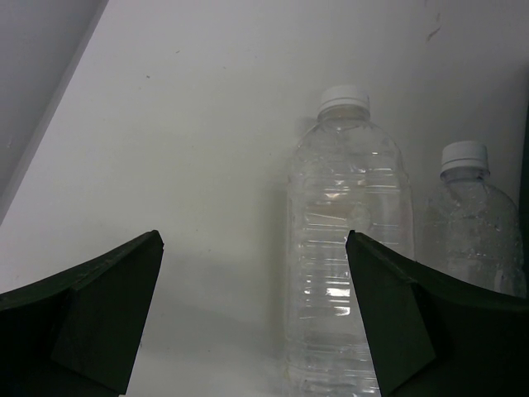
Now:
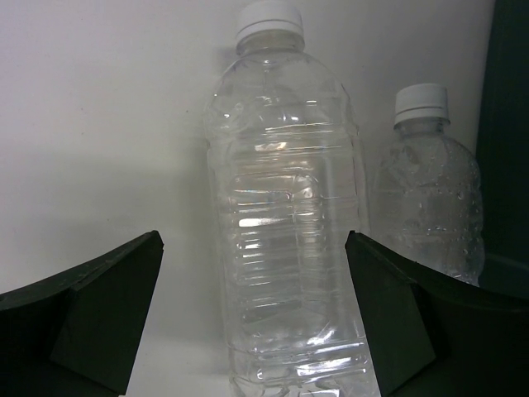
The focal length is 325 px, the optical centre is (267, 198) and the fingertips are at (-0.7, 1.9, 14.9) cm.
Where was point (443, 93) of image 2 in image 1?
[483, 149]
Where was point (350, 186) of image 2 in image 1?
[399, 217]
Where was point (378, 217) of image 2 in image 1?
[423, 242]
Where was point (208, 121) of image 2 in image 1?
[291, 164]
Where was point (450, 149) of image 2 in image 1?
[489, 190]
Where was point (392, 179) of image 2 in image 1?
[437, 212]
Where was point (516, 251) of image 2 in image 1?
out of view
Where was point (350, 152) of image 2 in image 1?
[400, 191]
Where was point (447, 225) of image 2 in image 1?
[486, 251]
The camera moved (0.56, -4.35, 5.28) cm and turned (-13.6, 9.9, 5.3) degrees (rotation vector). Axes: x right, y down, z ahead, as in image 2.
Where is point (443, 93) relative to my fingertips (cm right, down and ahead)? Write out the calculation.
Same point in image 1: (483, 149)
Lens distortion: small
Corrected for the turn = (483, 149) rotated by (13.6, -9.9, -5.3) degrees = (413, 57)
Shift in y = 57 - 93 = -36 px
Pixels from centre = 57 - 198 = -141 px
Depth = (focal length * move down - pixels from centre * move ahead) / shift = (325 * (-4.35) - (-141) * 5.28) / (-36) = (-1413.75 - (-744.48)) / (-36) = -669.27 / (-36) = 18.6 cm
Right of the camera = (x - centre x) * depth / focal length = (443 - 267) * 18.6 / 325 = 10.1 cm
Down from the camera = (y - centre y) * depth / focal length = (93 - 198) * 18.6 / 325 = -6.0 cm
From the fingertips = (right, down, depth) - fingertips = (10.1, -6.0, 18.6) - (-0.7, 1.9, 14.9) = (10.8, -7.9, 3.7) cm
Would closing now pinch that exact spot? no
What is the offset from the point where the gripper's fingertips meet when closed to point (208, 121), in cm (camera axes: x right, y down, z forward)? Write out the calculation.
Same point in image 1: (291, 164)
Lens distortion: small
Corrected for the turn = (291, 164) rotated by (13.6, -9.9, -5.3) degrees = (227, 83)
Shift in y = 83 - 121 = -38 px
Pixels from centre = 83 - 198 = -115 px
Depth = (focal length * move down - pixels from centre * move ahead) / shift = (325 * (-4.35) - (-115) * 5.28) / (-38) = (-1413.75 - (-607.2)) / (-38) = -806.55 / (-38) = 21.2 cm
Right of the camera = (x - centre x) * depth / focal length = (208 - 267) * 21.2 / 325 = -3.8 cm
Down from the camera = (y - centre y) * depth / focal length = (121 - 198) * 21.2 / 325 = -5.0 cm
From the fingertips = (right, down, depth) - fingertips = (-3.8, -5.0, 21.2) - (-0.7, 1.9, 14.9) = (-3.1, -6.9, 6.3) cm
Would closing now pinch that exact spot? no
